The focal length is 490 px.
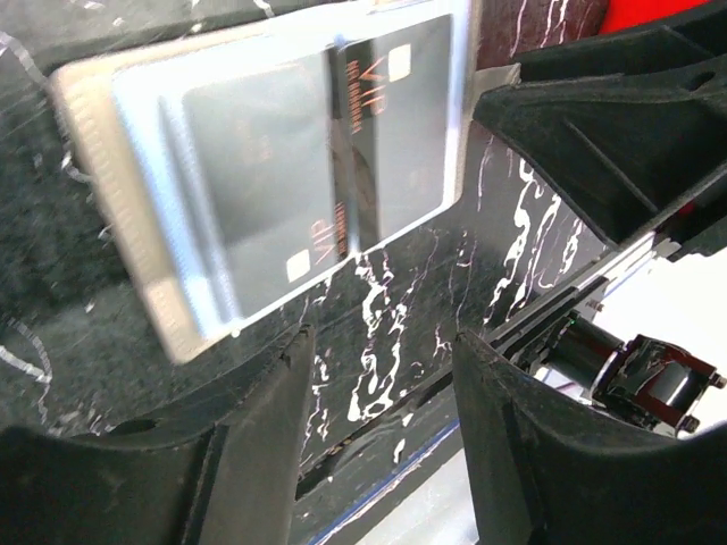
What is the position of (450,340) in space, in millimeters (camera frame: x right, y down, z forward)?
(62, 48, 346)

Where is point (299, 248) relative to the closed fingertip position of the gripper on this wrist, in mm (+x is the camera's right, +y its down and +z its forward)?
(-29, -28, 36)

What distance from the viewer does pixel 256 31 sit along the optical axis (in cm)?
14.0

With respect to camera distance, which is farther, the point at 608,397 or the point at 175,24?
the point at 608,397

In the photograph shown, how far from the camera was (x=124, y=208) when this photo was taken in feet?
0.472

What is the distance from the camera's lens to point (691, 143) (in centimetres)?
15.5

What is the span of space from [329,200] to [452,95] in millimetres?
73

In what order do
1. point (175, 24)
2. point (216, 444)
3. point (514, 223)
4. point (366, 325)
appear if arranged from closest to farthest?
point (216, 444) < point (175, 24) < point (366, 325) < point (514, 223)

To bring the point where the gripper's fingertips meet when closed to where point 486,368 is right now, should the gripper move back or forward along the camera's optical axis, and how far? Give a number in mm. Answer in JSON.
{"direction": "back", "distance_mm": 45}

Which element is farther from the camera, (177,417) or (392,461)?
(392,461)

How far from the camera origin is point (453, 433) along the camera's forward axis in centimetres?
44.3

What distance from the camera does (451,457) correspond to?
472 millimetres

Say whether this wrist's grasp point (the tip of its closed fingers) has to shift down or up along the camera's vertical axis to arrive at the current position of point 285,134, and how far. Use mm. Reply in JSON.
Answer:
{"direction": "up", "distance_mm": 63}

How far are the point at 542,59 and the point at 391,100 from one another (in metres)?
0.074

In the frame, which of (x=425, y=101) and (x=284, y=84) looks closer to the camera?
(x=284, y=84)

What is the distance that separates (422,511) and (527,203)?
33.5cm

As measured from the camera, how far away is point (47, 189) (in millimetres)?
131

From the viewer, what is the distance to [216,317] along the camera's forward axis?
0.176m

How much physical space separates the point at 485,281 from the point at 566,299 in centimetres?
18.4

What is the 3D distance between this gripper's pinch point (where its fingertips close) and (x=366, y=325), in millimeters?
116

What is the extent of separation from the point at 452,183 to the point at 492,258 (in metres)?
0.108

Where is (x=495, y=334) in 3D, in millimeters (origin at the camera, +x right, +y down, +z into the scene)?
(110, 51, 401)

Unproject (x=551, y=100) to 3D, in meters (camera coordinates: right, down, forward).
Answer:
(0.068, -0.062, 0.173)

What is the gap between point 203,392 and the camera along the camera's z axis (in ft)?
0.307

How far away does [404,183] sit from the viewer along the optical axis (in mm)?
210

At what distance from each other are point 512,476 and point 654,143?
13.8cm

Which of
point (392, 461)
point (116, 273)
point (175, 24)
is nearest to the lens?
point (175, 24)
